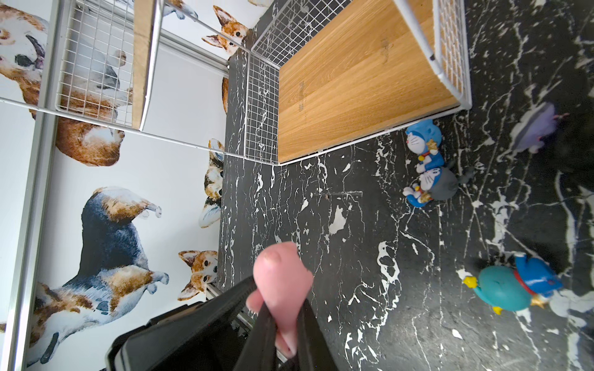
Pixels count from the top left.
Depth-wise, how much farther is pixel (x=242, y=30) than pixel (x=417, y=298)?
1) 0.42 meters
2) 0.84 meters
-> 1)
Pixel (x=130, y=216) is how far from pixel (x=446, y=177)?
1) 0.45 meters
2) 0.28 meters
3) 0.17 meters
4) 0.71 meters
-> 4)
How far is pixel (x=130, y=216) from me, looking through this camera?
1) 0.40 meters
2) 0.59 meters
-> 2)
What is the distance between the camera and pixel (x=45, y=312)?
1) 0.82 meters
2) 0.48 meters
-> 2)
Identify the one closer to the camera: pixel (x=446, y=177) or pixel (x=122, y=35).
1) pixel (x=446, y=177)
2) pixel (x=122, y=35)
-> 1)
Find the distance between pixel (x=501, y=15) and the camera.
1) 0.05 meters
2) 0.18 meters
3) 0.10 meters
4) 0.03 meters
-> 2)
